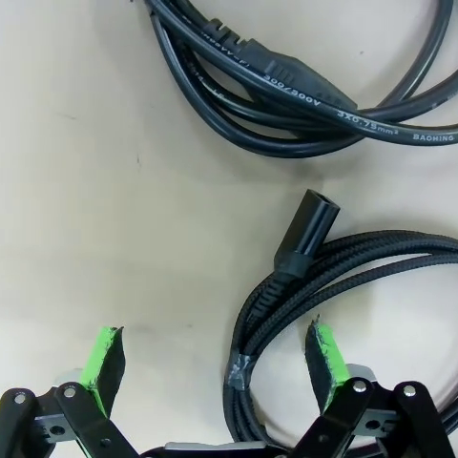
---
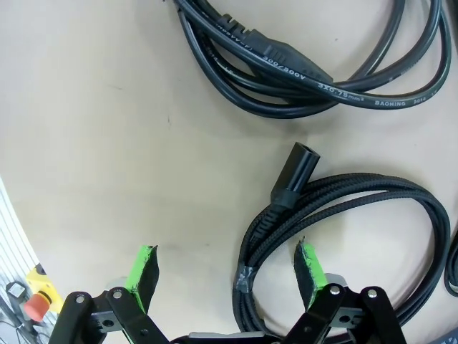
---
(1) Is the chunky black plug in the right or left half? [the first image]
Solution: Right.
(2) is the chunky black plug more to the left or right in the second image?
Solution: Right.
